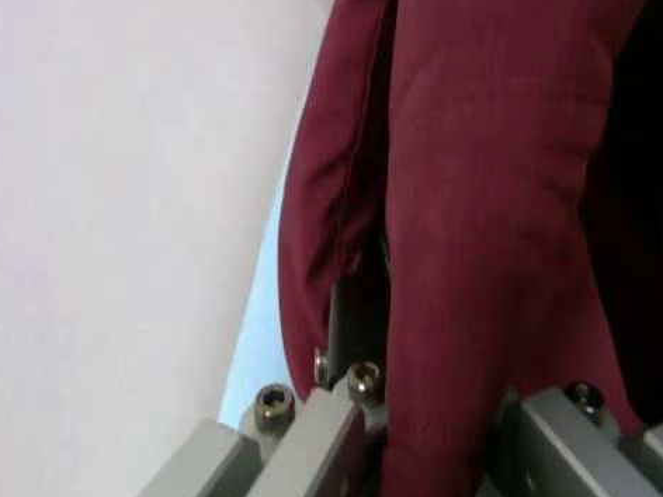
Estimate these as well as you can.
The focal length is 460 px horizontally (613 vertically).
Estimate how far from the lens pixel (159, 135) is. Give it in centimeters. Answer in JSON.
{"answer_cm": 50.8}
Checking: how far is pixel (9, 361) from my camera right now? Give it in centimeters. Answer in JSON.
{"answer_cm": 38.0}
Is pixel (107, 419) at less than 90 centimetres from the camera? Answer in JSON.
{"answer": true}
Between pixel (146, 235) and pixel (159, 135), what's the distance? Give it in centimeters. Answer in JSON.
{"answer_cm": 8.5}
